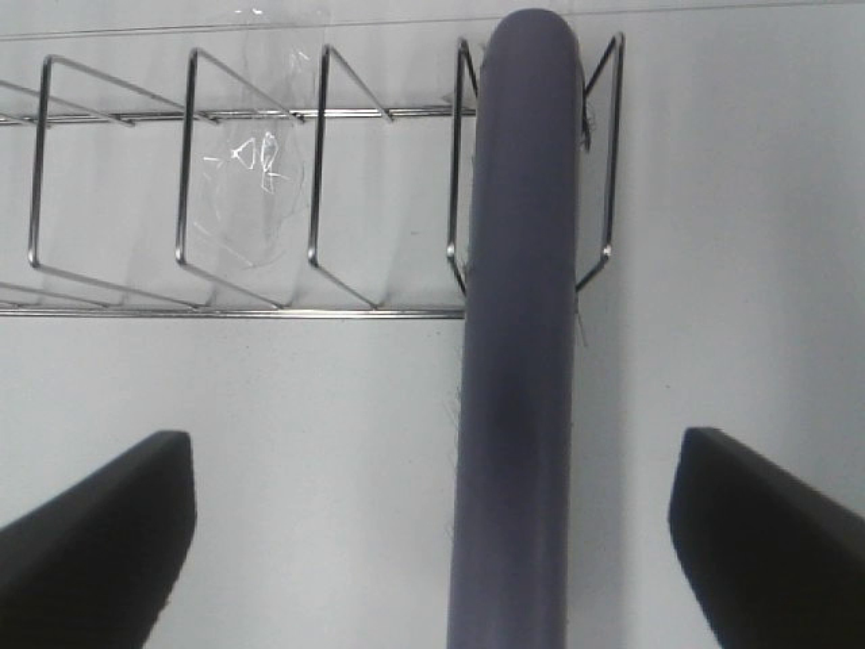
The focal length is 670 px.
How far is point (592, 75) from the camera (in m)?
0.27
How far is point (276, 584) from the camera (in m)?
0.27
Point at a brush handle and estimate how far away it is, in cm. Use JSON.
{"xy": [521, 271], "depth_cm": 16.5}
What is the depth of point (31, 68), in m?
0.29
